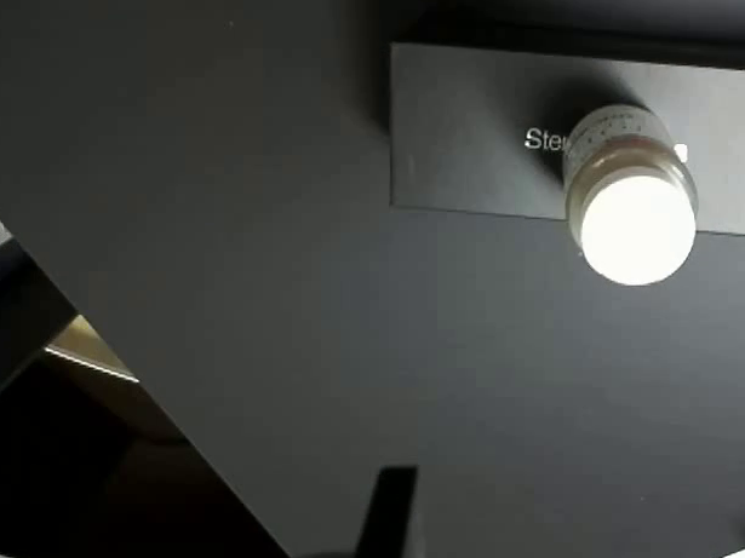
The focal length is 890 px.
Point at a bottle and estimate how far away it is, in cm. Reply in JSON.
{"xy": [635, 205], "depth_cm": 31.1}
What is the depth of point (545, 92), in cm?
39.8
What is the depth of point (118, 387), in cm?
156.8
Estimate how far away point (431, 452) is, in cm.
62.3
